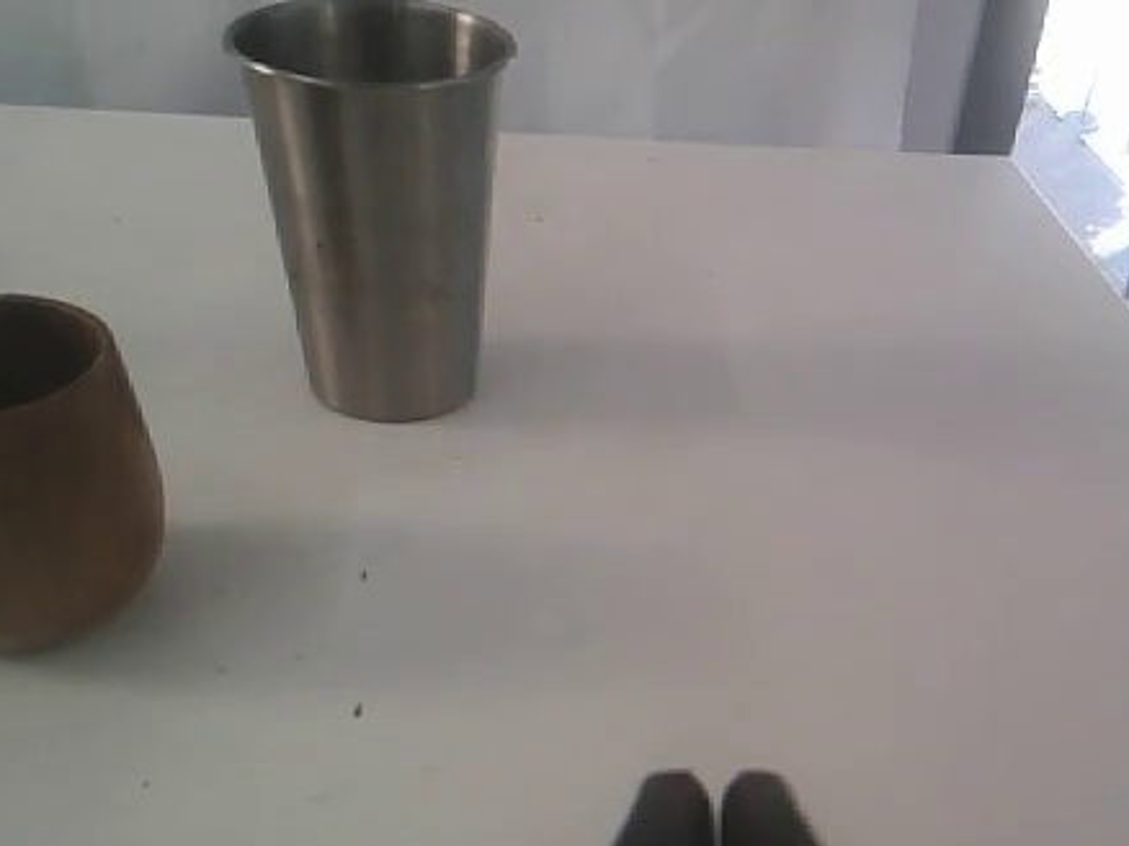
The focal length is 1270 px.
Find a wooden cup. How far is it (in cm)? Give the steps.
Pixel: (9, 457)
Edges: (14, 295), (14, 651)
Size in the image = 651 - 295 = 356 px
Actual size ≈ 9.3 cm
Depth = focal length · actual size / size in the image = 1270 · 9.3 / 356 = 33.2 cm
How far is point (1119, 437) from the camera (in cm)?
51.2
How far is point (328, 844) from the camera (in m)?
0.303
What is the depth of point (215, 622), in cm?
36.2
